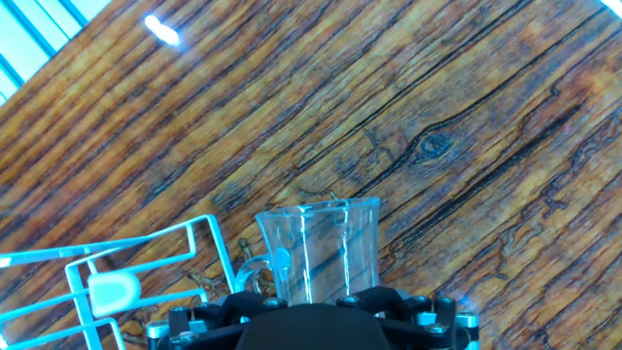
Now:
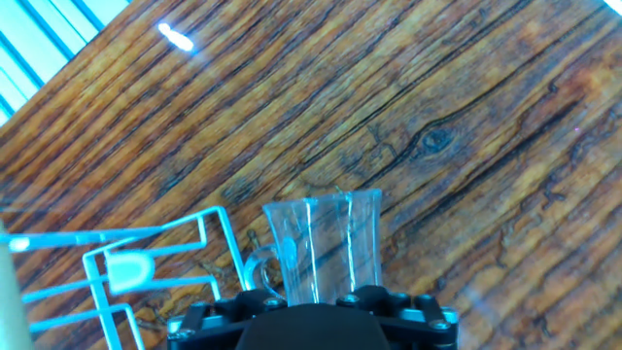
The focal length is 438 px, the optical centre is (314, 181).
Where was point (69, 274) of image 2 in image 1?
[50, 285]
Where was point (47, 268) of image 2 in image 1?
[27, 279]
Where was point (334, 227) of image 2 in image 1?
[330, 235]
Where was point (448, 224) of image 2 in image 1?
[447, 232]
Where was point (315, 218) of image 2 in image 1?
[309, 226]
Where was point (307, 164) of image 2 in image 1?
[301, 169]
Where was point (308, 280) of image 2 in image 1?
[302, 291]
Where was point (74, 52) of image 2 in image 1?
[56, 48]
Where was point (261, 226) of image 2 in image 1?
[253, 234]
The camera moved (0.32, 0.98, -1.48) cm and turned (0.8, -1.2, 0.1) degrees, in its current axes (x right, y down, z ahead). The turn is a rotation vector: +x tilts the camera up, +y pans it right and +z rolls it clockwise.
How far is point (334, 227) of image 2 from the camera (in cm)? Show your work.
Same point in image 1: (330, 235)
Lens distortion: small
Without the rotation = (330, 235) rotated by (-0.8, 1.2, -0.1) degrees = (339, 241)
Parallax in y = 241 − 227 = 14 px
Pixels from centre = 241 − 181 = 60 px
Depth = (focal length × move down − pixels from centre × move ahead) ÷ parallax = (438 × 0.98 − 60 × (-1.48)) ÷ 14 = (429.24 − (-88.8)) ÷ 14 = 518.04 ÷ 14 = 37.0 cm
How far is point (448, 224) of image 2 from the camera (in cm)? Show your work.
Same point in image 1: (447, 232)
Lens distortion: small
Without the rotation = (447, 232) rotated by (-0.8, 1.2, -0.1) degrees = (457, 238)
Parallax in y = 238 − 224 = 14 px
Pixels from centre = 238 − 181 = 57 px
Depth = (focal length × move down − pixels from centre × move ahead) ÷ parallax = (438 × 0.98 − 57 × (-1.48)) ÷ 14 = (429.24 − (-84.36)) ÷ 14 = 513.6 ÷ 14 = 36.7 cm
